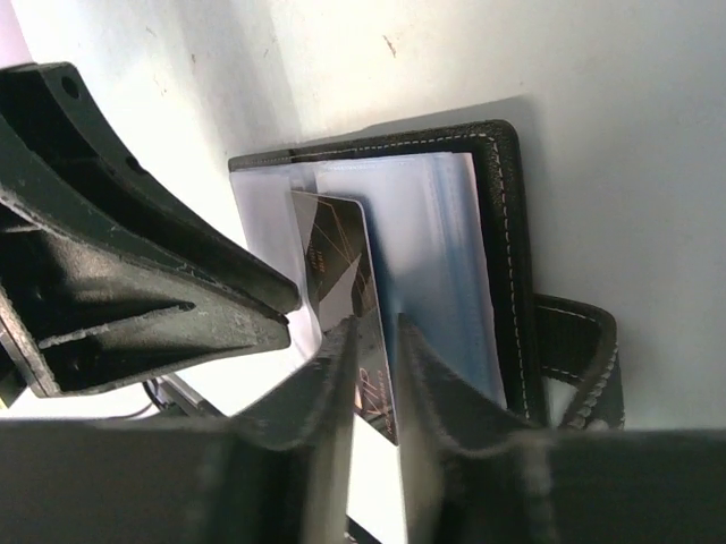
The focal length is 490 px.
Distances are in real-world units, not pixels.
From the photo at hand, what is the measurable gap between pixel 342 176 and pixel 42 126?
106 millimetres

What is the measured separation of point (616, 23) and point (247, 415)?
0.090 m

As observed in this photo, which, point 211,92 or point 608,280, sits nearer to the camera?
point 608,280

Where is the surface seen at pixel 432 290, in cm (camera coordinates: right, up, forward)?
(1.9, -0.5, 12.9)

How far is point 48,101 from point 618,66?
17.1cm

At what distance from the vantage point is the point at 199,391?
0.489m

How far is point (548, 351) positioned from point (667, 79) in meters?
0.061

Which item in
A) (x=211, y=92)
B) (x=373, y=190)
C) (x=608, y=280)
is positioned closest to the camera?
(x=608, y=280)

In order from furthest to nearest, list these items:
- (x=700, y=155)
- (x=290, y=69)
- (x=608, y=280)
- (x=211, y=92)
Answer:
(x=211, y=92)
(x=290, y=69)
(x=608, y=280)
(x=700, y=155)

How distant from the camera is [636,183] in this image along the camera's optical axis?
0.088 meters

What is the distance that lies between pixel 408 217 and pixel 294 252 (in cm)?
7.6

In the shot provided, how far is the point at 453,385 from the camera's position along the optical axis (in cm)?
9.1

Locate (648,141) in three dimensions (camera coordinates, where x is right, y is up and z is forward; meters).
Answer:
(0.050, 0.023, 0.084)

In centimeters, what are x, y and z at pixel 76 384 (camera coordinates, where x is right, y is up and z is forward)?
(-10.0, -3.9, 17.3)

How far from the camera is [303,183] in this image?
0.563ft

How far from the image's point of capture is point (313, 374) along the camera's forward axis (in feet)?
0.321

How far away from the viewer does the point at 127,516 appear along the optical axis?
0.098 ft

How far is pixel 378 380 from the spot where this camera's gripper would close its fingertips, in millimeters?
25

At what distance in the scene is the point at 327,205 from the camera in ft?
0.525

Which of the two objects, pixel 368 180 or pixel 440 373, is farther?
pixel 368 180

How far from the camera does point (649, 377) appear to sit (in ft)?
0.320

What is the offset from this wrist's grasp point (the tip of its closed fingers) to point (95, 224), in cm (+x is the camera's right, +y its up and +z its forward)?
(-8.6, 3.1, 0.4)

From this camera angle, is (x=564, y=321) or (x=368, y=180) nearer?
(x=564, y=321)

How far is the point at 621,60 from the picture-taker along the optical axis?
0.084 m

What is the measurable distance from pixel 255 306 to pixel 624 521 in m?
0.152

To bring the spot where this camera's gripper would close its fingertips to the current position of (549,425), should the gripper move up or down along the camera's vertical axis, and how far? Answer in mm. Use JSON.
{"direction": "down", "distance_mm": 21}

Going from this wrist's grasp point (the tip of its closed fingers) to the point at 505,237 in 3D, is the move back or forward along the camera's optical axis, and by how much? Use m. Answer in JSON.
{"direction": "back", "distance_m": 0.041}
